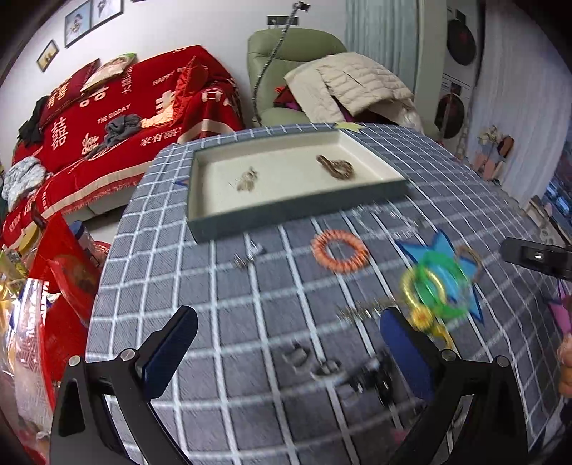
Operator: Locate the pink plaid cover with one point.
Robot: No pink plaid cover in view, so I can't say.
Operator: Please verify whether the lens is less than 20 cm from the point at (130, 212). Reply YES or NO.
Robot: NO
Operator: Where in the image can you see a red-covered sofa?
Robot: (126, 108)
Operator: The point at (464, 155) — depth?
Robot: The photo places the point at (464, 155) at a depth of 184.4 cm.
